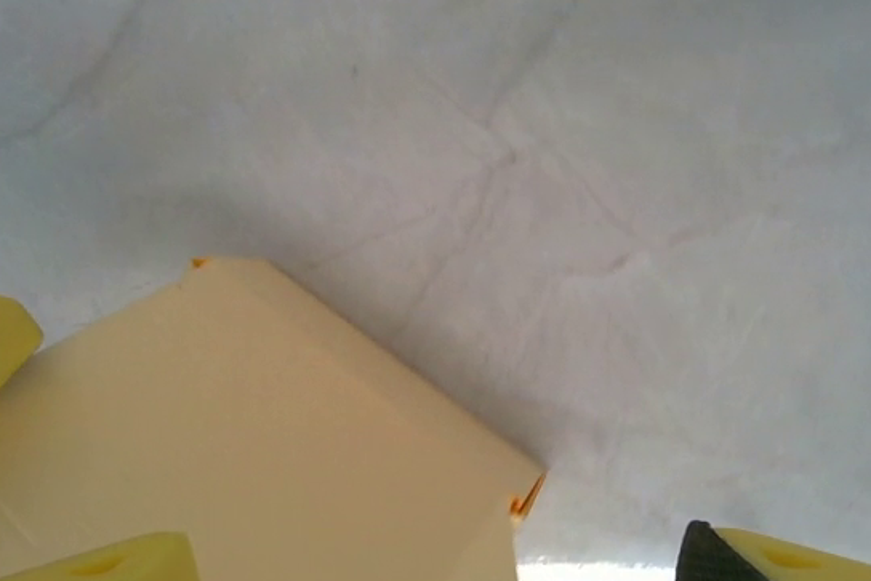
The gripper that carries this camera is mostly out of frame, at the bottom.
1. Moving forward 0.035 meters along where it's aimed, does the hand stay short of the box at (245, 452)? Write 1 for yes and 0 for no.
1
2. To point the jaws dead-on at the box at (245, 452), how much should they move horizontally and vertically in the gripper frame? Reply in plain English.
The in-plane displacement from the gripper axis to the box at (245, 452) amounts to 0.056 meters left and 0.043 meters down.
